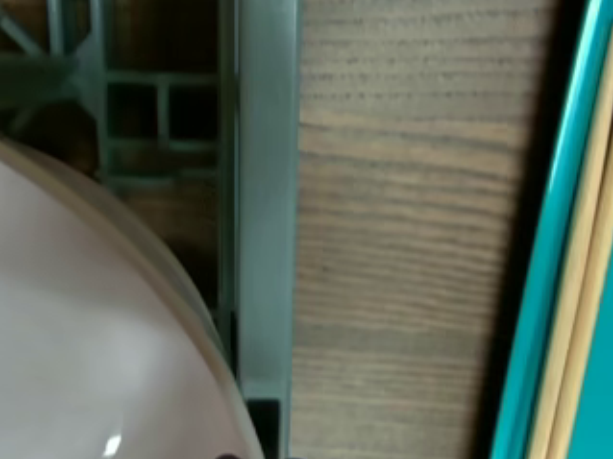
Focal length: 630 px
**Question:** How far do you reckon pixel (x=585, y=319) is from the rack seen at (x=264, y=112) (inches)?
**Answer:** 6.5 in

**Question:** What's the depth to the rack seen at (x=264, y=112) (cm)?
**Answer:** 9.9 cm

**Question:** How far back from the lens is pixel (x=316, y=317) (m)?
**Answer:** 0.218 m

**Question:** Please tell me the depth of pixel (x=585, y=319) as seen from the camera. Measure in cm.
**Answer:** 21.9 cm

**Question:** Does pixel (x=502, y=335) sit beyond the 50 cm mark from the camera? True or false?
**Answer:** false

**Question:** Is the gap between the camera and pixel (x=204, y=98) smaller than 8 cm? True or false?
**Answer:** false

